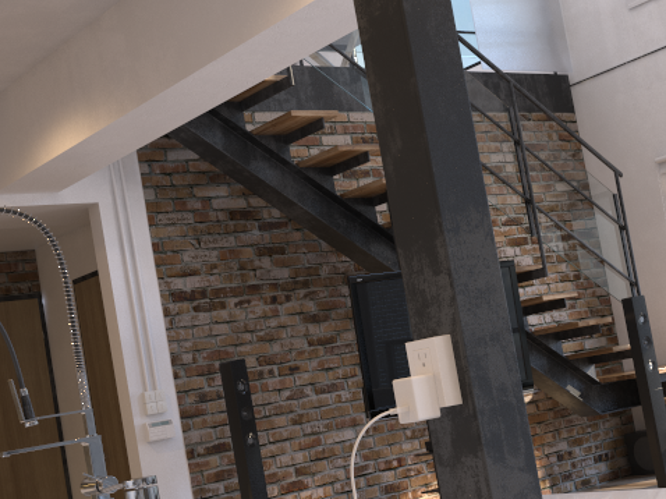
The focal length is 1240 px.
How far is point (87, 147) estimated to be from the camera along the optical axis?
559cm

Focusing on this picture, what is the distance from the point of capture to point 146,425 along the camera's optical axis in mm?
6494

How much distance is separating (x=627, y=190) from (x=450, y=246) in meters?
7.34

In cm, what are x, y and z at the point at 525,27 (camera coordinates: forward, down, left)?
(885, -158, -138)

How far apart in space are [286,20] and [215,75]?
2.06 ft

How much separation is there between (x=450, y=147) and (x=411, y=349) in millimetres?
285

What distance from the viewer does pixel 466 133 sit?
174 cm

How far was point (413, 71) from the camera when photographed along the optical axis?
171 centimetres

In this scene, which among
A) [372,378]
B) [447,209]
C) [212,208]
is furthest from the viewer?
[212,208]

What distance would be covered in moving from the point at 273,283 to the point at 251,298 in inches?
7.4

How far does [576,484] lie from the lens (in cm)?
836

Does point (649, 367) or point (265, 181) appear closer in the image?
point (265, 181)

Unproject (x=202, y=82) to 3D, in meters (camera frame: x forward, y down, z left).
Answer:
(4.85, -0.65, 0.51)

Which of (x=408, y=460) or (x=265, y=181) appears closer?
(x=265, y=181)

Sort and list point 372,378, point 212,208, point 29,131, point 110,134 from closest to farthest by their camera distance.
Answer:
point 110,134
point 29,131
point 372,378
point 212,208

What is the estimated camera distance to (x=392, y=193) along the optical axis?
5.76 ft

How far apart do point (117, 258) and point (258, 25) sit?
2585 mm

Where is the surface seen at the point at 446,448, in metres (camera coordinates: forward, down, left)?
(1.70, 0.28, -0.16)

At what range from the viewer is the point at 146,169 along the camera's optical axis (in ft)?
22.4

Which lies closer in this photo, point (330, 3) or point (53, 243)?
point (53, 243)

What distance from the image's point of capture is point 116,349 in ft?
21.6

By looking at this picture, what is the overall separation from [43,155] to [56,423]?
2841mm

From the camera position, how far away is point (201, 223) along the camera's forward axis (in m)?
6.98
